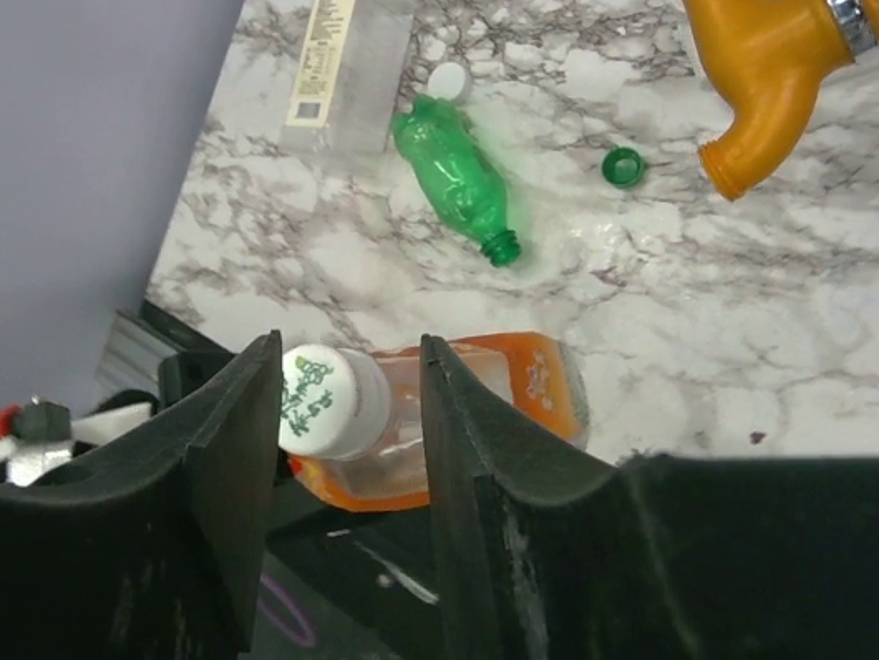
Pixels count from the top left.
### If you scatter-plot the objects' pixel coordinates on matplotlib's default y-up axes without inverting them, which of the white cap seen at (337, 390) or the slim green bottle seen at (463, 188) is plotted lower?
[1] the slim green bottle [2] the white cap
[1]

### If they were matching objects, which would take up fewer pixels in this wrist-camera shot, the slim green bottle seen at (463, 188) or the white cap seen at (337, 390)?
[1] the white cap [2] the slim green bottle
[2]

### If the two objects were actually the same size, which would look bigger in the image, the slim green bottle seen at (463, 188) or the orange bottle seen at (349, 435)?
[1] the orange bottle [2] the slim green bottle
[1]

